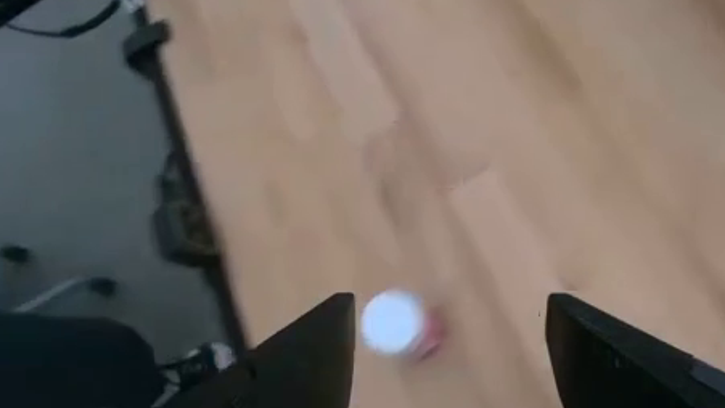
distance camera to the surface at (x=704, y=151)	35.6 cm.
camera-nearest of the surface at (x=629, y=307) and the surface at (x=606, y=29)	The surface at (x=629, y=307).
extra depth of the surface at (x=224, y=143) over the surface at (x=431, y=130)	7.4 cm.
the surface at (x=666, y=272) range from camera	33.9 cm.
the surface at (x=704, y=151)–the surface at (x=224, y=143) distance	40.8 cm.
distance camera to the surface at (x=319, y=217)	44.9 cm.
